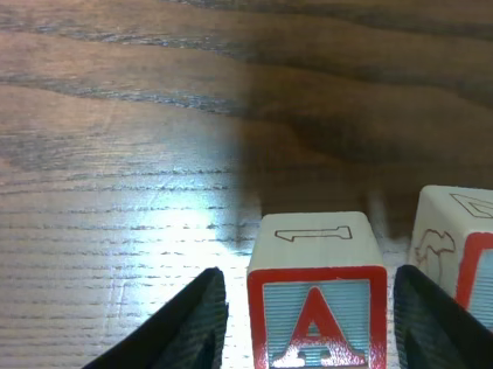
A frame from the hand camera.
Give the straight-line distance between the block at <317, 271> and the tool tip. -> 2.1 cm
